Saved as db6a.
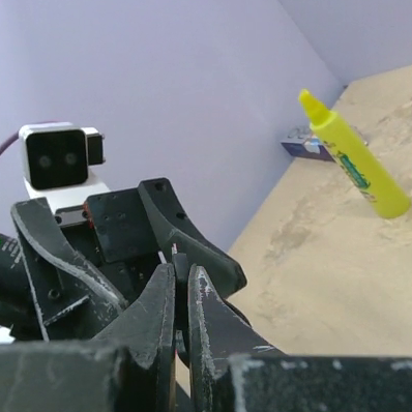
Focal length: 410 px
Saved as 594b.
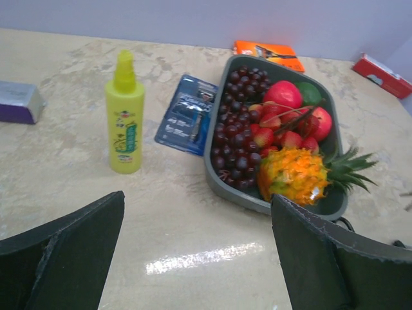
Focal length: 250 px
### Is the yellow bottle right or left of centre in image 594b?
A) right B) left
B

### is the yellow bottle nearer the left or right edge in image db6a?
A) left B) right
B

